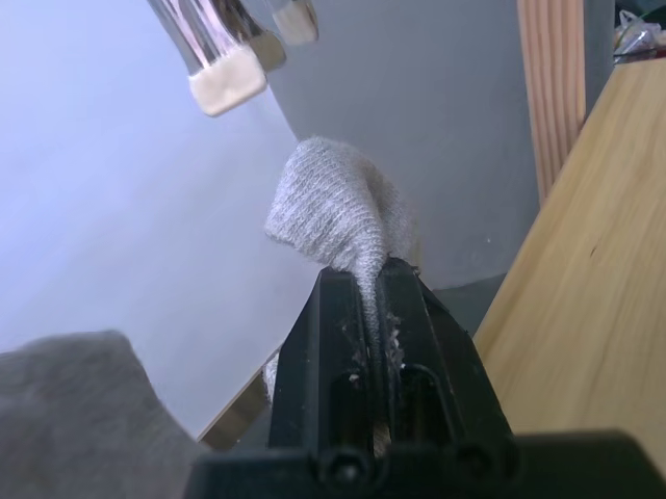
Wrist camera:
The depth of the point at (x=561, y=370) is 0.26 m.
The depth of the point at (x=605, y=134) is 0.43 m.
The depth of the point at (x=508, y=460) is 0.05 m.
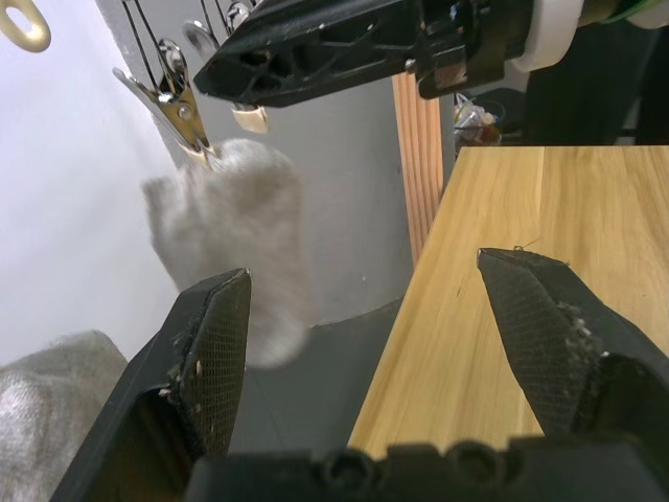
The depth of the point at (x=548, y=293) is 0.07 m.
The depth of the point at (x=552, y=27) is 0.12 m.
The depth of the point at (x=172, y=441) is 0.07 m.
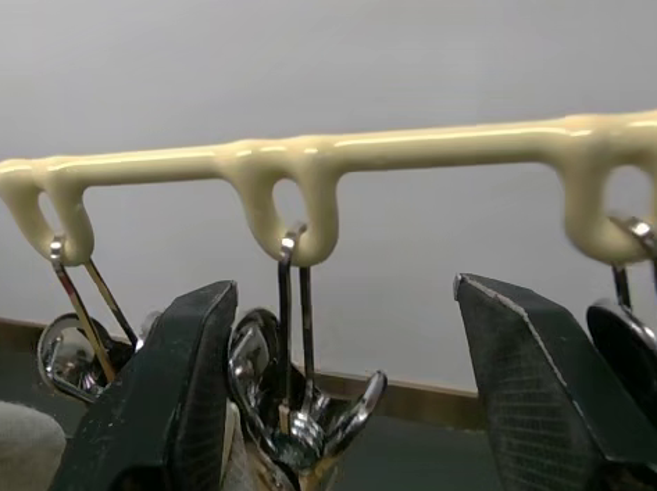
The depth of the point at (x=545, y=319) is 0.08 m.
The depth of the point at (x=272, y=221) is 0.10 m.
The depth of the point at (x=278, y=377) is 0.10 m.
